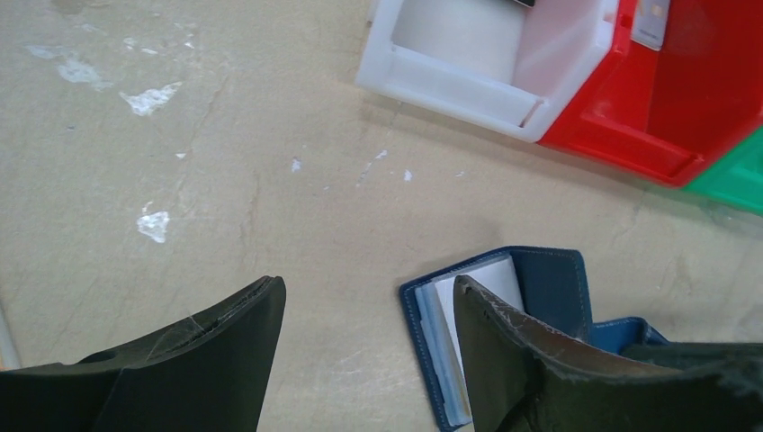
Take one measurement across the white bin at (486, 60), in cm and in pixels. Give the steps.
Physical size ≈ 12.6 cm
Opposite edges: (359, 71), (593, 71)
Size in pixels = 593 − 359 = 234 px
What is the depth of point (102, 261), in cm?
20.7
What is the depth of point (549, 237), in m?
0.28
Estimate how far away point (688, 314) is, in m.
0.31
